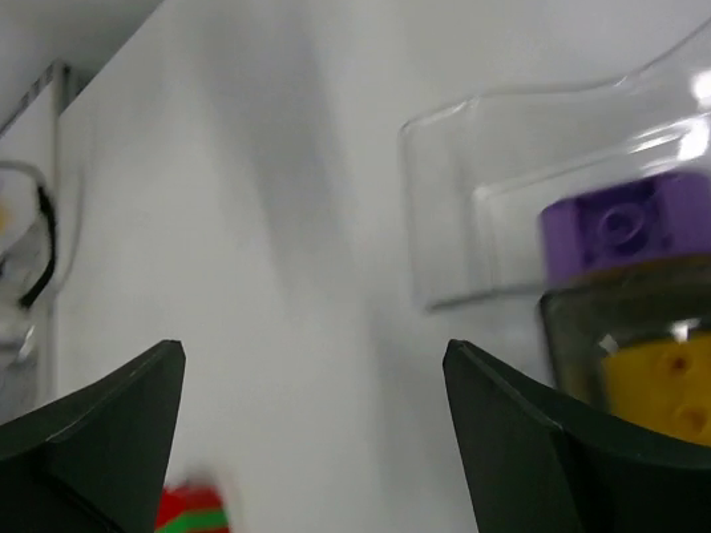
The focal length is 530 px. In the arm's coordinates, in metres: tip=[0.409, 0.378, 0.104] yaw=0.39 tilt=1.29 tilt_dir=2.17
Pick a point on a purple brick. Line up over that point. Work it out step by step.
Purple brick: at (657, 218)
Going straight down, the gripper lands at: (463, 398)
Gap right in the image ≈ 0.089 m
Gap up in the image ≈ 0.052 m
Image right, in the arm's axes = (cos(yaw), sin(yaw)) = (cos(0.39), sin(0.39)) = (0.925, 0.380)
Image up, in the arm's axes = (-sin(yaw), cos(yaw)) = (-0.380, 0.925)
Move = gap right × image right + gap up × image up = 0.089 × (0.925, 0.380) + 0.052 × (-0.380, 0.925) = (0.063, 0.082) m
New position = tip + move = (0.409, 0.378) + (0.063, 0.082) = (0.472, 0.460) m
Length of the move = √(0.063² + 0.082²) = 0.103 m
Lined up to begin with (within 0.02 m)? 0.103 ≥ 0.02, so no
